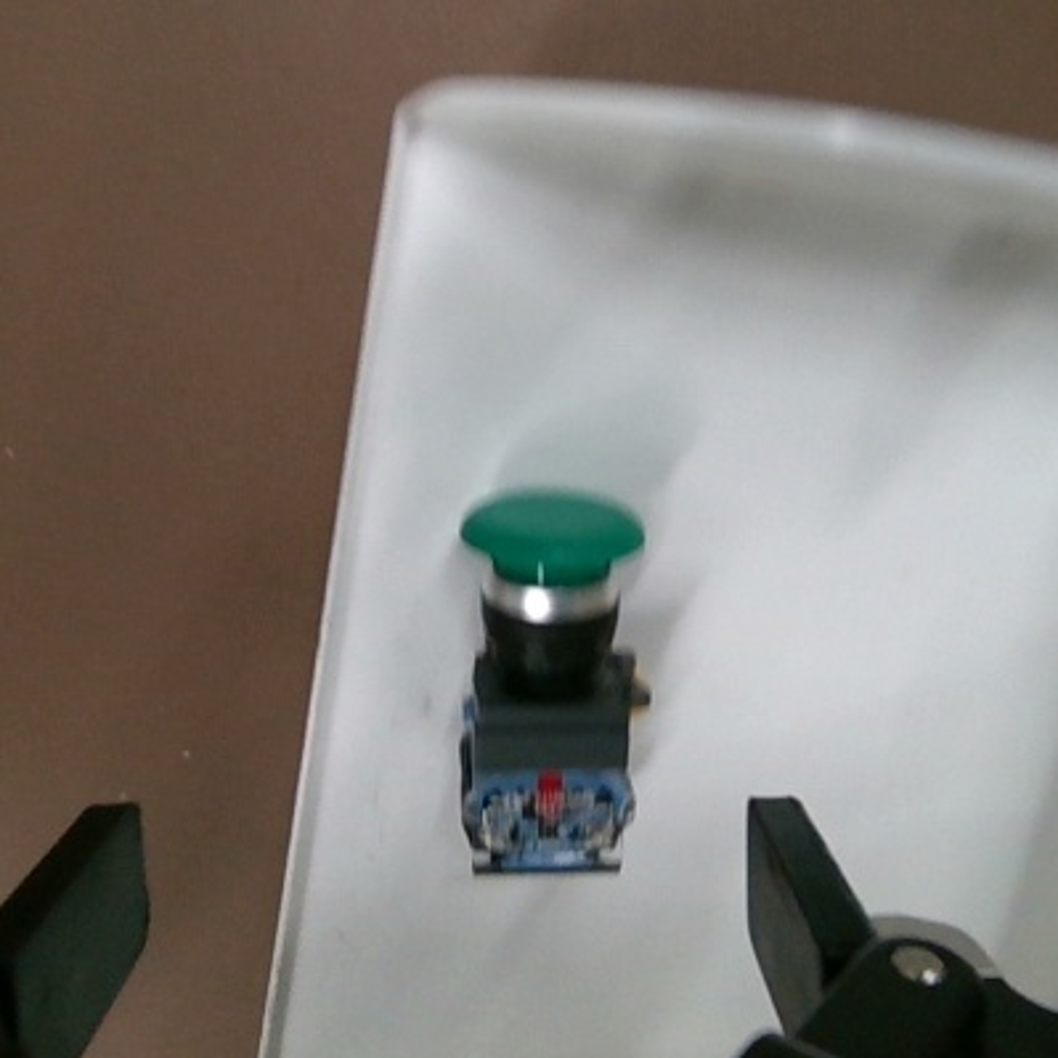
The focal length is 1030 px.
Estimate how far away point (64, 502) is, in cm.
30.9
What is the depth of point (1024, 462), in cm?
26.2
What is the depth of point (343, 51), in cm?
29.0
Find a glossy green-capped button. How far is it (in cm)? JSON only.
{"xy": [539, 534], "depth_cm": 22.3}
